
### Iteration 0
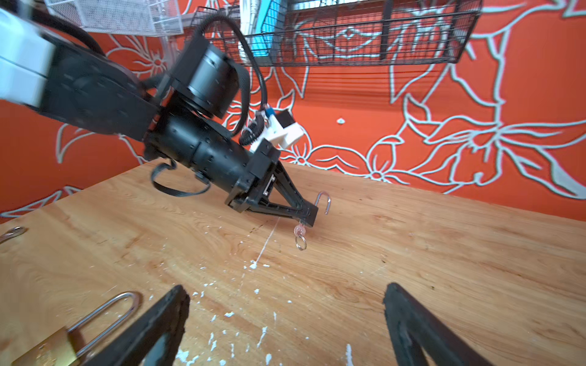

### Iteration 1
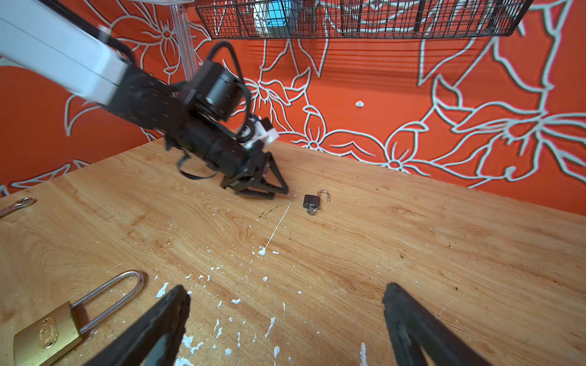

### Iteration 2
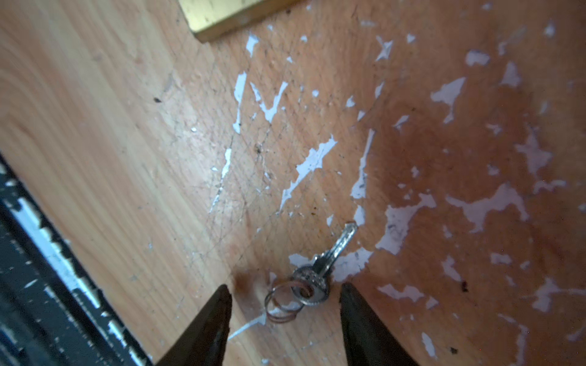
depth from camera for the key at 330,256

In camera coordinates, the key at 330,256 has a depth of 0.098 m.

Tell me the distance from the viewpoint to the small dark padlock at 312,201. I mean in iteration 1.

Seen from the camera, the small dark padlock at 312,201 lies at a depth of 0.404 m.

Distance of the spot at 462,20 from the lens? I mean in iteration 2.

The distance between the camera and the spot at 462,20 comes out to 0.080 m.

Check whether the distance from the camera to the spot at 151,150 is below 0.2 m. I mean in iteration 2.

yes

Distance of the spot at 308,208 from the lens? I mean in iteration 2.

In camera coordinates, the spot at 308,208 has a depth of 0.095 m.

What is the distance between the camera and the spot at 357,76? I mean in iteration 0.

The distance between the lens and the spot at 357,76 is 0.506 m.

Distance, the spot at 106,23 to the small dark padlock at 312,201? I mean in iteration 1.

The 3D distance between the spot at 106,23 and the small dark padlock at 312,201 comes to 0.707 m.

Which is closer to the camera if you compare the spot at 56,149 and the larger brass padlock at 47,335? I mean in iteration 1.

Looking at the spot at 56,149 and the larger brass padlock at 47,335, the camera sits closer to the larger brass padlock at 47,335.

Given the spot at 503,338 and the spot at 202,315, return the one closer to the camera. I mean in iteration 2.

Of the spot at 503,338 and the spot at 202,315, nearest the camera position is the spot at 202,315.

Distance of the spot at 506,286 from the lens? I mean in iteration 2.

The range from the camera to the spot at 506,286 is 0.098 m.

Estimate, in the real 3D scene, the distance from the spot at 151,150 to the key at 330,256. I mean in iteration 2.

Measured in 3D, the distance from the spot at 151,150 to the key at 330,256 is 0.095 m.

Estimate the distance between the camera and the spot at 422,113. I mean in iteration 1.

The camera sees the spot at 422,113 at a depth of 0.464 m.

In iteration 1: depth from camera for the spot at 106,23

Looking through the camera, the spot at 106,23 is about 0.555 m away.

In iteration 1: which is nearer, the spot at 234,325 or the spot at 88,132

Weighing the spot at 234,325 against the spot at 88,132 for camera distance, the nearer is the spot at 234,325.

